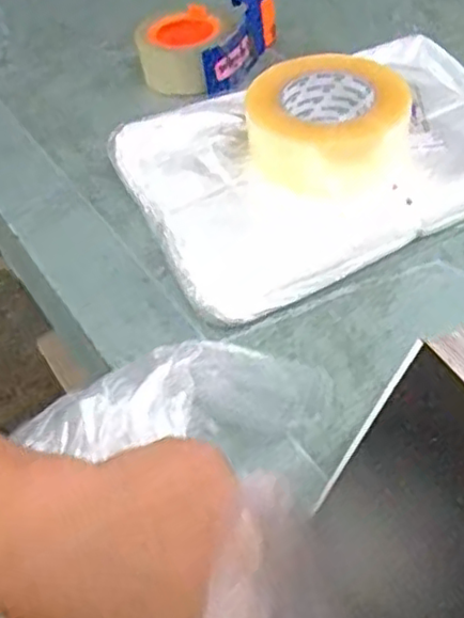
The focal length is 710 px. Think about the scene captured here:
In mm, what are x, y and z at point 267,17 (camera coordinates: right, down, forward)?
(40, -332, 775)

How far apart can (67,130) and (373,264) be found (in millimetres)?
352

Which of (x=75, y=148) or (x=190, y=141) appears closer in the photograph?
(x=190, y=141)

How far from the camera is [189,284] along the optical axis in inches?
20.10

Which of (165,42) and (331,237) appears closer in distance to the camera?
(331,237)

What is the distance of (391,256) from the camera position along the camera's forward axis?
1.744 ft

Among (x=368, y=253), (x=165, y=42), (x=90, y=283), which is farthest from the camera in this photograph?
(x=165, y=42)

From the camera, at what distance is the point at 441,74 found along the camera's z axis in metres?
0.655

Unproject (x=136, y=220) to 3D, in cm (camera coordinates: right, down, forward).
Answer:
(-7.9, -7.4, 58.7)

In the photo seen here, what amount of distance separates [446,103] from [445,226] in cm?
15.3

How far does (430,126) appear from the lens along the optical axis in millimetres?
603

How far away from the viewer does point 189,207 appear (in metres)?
0.565

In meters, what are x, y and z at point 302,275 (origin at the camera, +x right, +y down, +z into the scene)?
(0.052, -0.025, 0.521)

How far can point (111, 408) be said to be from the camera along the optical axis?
0.976ft

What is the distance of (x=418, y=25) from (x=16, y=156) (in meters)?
0.474

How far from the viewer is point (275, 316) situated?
20.18 inches

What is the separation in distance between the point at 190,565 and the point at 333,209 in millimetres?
353

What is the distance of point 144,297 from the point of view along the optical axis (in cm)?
57.3

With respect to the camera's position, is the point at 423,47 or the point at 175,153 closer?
the point at 175,153

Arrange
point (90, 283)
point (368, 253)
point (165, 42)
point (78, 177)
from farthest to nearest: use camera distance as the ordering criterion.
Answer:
point (165, 42) > point (78, 177) > point (90, 283) > point (368, 253)

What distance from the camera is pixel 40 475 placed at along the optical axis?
256 mm

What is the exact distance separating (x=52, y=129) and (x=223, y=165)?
22.0cm

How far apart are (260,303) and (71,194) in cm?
24.0
